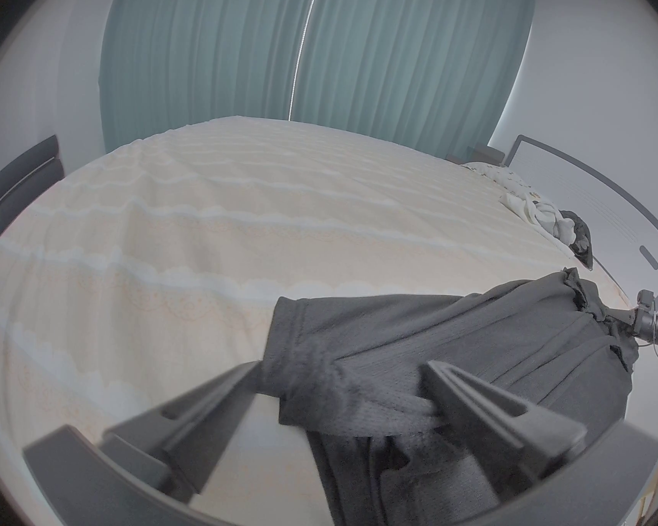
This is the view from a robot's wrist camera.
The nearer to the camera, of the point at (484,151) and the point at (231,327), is the point at (231,327).
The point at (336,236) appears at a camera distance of 6.6 in.
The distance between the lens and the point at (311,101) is 44.6 in.
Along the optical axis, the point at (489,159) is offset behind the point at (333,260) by 45.1 in.
